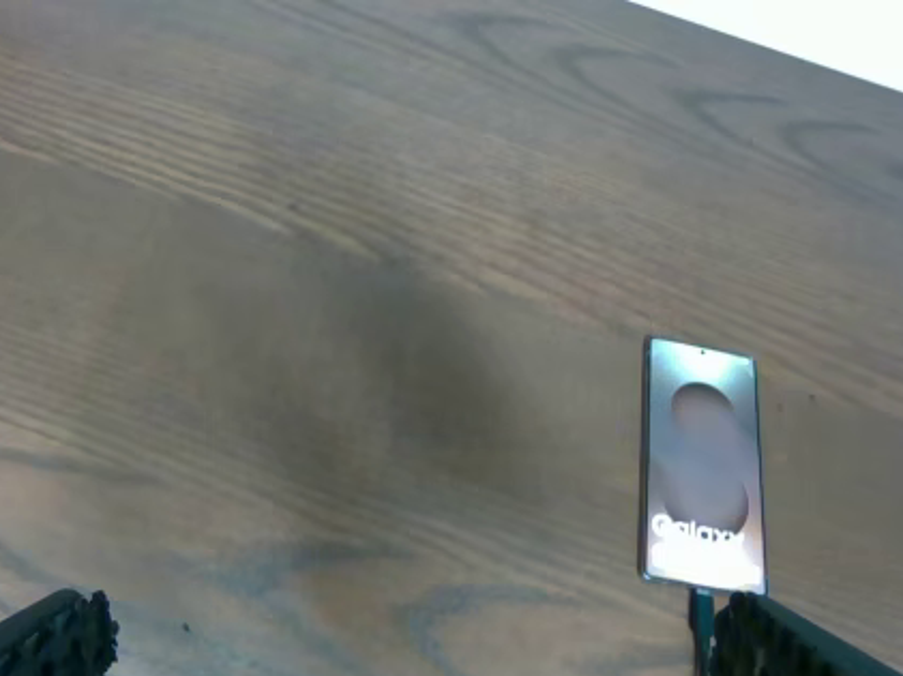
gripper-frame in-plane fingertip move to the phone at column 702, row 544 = right: 172 millimeters; down: 196 millimeters
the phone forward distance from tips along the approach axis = 262 millimeters
